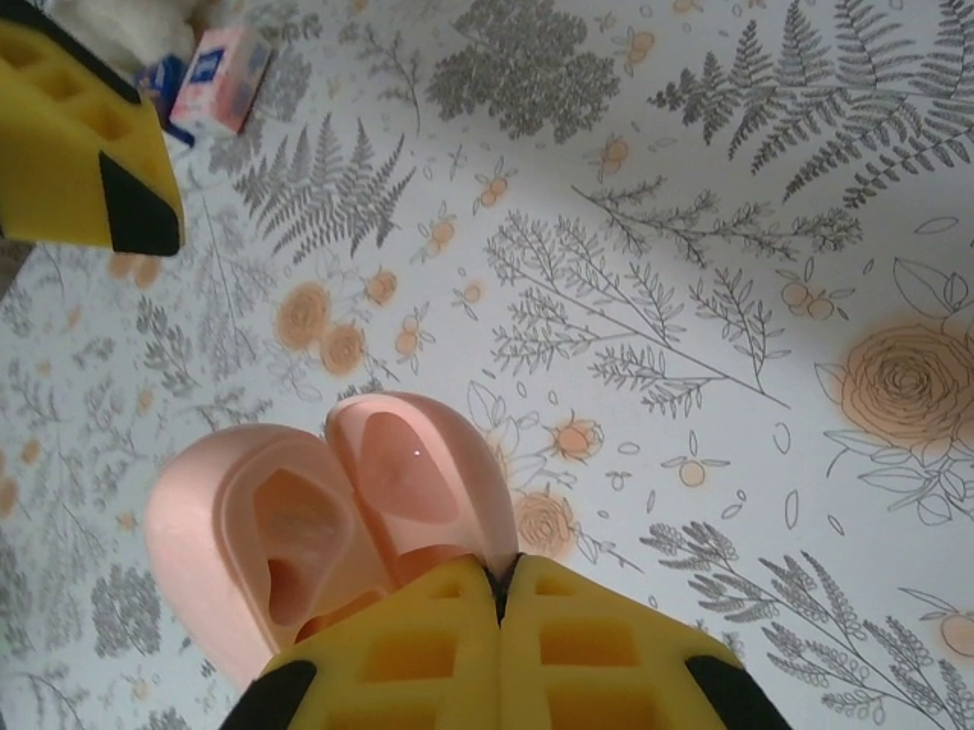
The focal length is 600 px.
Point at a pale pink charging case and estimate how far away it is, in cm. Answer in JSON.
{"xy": [282, 528], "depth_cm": 9.1}
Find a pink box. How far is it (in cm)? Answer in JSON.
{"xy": [229, 67], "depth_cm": 40.7}
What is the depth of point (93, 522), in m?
0.383
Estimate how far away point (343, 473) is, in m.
0.093
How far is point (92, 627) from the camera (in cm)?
35.6
